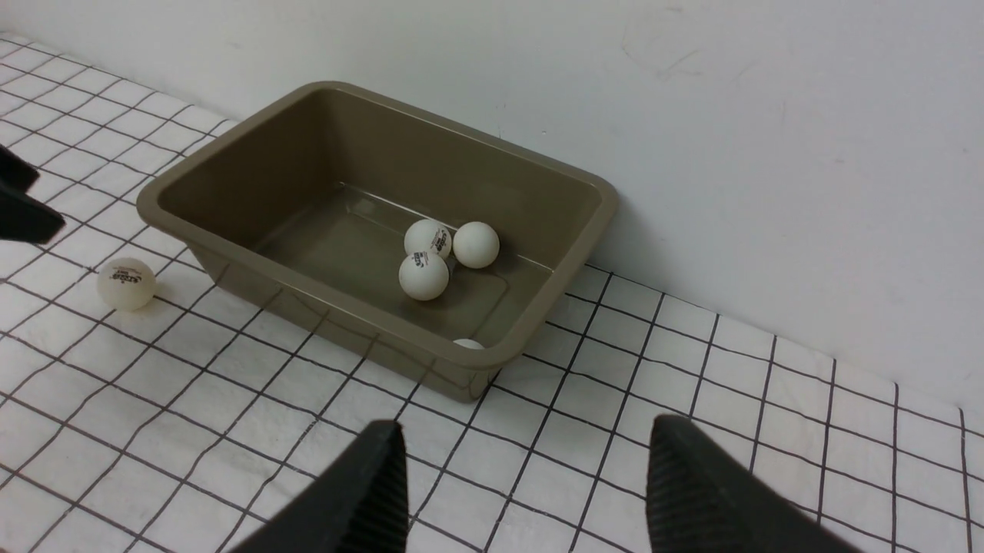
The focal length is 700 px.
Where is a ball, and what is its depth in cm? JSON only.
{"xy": [124, 281], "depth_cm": 51.7}
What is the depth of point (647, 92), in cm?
49.6
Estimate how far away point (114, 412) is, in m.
0.466
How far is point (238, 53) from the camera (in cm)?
66.4
